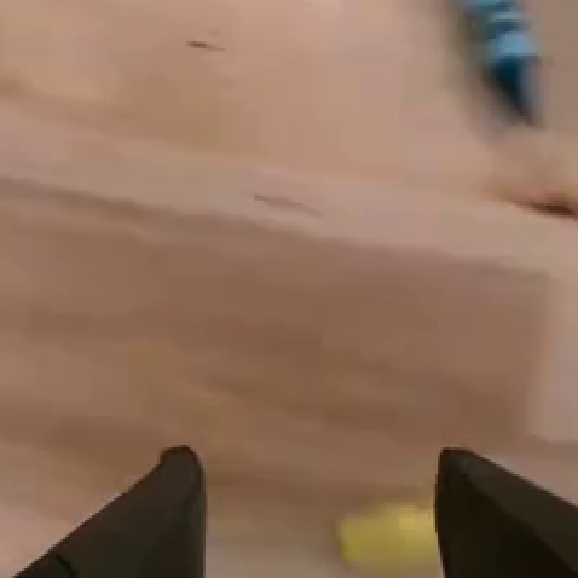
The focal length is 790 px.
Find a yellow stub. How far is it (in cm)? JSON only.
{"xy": [385, 535], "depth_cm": 16.4}
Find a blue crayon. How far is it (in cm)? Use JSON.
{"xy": [482, 3], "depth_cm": 15.4}
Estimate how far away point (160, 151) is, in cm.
15.3
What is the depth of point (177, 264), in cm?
15.5
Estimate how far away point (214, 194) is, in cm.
15.4
